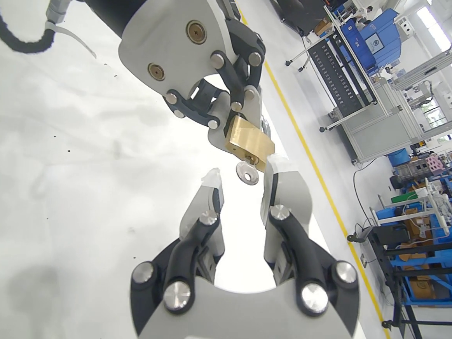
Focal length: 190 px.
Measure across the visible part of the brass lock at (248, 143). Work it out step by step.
Real size ≈ 3.0 cm
Endpoints: (240, 159), (258, 128)
Size in the image = √((258 - 240)² + (159 - 128)²) = 36 px
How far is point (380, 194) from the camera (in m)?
3.479
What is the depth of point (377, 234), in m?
1.975
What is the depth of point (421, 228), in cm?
231.9
